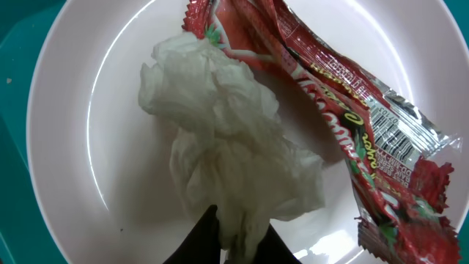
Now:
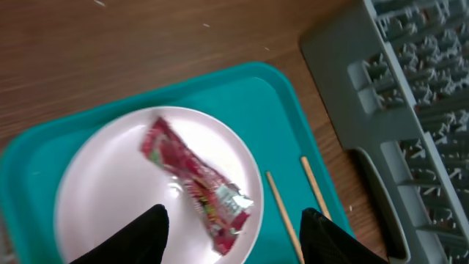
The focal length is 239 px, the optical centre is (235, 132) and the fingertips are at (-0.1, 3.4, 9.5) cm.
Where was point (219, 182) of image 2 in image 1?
[362, 93]
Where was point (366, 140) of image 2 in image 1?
out of view
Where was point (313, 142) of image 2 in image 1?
out of view
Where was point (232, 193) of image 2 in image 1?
[394, 116]
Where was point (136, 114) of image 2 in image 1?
out of view
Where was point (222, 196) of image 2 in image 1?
[372, 123]
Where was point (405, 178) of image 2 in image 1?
out of view
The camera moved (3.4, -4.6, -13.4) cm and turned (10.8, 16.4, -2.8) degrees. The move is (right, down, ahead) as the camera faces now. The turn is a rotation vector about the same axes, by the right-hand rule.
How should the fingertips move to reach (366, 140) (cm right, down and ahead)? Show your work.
Match in image 1: out of view, so can't triangulate
Depth ≈ 28.5 cm
Right of the camera ≈ 15.8 cm
Down from the camera ≈ 0.9 cm
Offset = (right, down, depth) - fingertips = (15.8, 0.9, 28.5) - (-0.1, 3.4, 9.5) = (15.9, -2.5, 19.0) cm
Between the fingers? no
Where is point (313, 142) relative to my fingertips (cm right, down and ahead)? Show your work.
Match in image 1: out of view, so can't triangulate
Depth ≈ 29.0 cm
Right of the camera = (x - centre x) * depth / focal length = (313 - 235) * 29.0 / 239 = 9.5 cm
Down from the camera = (y - centre y) * depth / focal length = (142 - 132) * 29.0 / 239 = 1.2 cm
Offset = (right, down, depth) - fingertips = (9.5, 1.2, 29.0) - (-0.1, 3.4, 9.5) = (9.6, -2.2, 19.5) cm
Between the fingers? no
